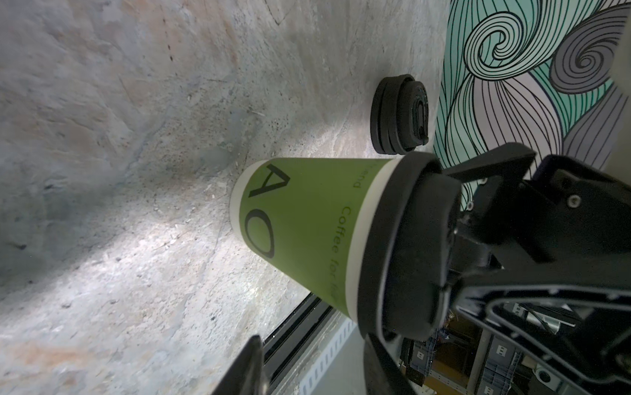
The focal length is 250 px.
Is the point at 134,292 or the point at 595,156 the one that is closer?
the point at 134,292

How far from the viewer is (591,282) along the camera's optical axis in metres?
0.087

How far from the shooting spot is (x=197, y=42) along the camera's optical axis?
0.131m

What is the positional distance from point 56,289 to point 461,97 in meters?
0.705

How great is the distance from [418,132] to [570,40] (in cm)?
41.9

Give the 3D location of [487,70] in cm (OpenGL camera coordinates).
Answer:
(36.9, 25.2, -54.5)

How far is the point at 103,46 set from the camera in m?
0.102

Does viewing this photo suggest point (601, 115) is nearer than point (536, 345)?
No

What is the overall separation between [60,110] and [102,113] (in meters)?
0.012

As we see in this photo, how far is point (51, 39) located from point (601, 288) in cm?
20.9

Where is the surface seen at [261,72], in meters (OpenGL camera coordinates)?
(-0.035, 0.076, -0.166)

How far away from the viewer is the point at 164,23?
0.118 metres

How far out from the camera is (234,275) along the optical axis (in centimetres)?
17.6

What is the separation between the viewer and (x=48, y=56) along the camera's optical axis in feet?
0.298

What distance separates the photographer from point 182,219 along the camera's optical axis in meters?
0.140

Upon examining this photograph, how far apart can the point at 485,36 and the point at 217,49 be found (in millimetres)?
611

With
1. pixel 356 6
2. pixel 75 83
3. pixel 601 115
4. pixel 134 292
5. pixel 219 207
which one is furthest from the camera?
pixel 601 115

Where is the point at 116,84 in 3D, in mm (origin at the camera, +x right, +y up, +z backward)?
(-85, 45, -107)

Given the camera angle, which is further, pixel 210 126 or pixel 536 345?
pixel 210 126

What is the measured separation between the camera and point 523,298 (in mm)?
99

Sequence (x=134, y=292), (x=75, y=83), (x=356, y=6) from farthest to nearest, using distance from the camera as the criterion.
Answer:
(x=356, y=6) → (x=134, y=292) → (x=75, y=83)

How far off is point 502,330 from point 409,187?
0.068 meters

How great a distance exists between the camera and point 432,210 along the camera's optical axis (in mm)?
93
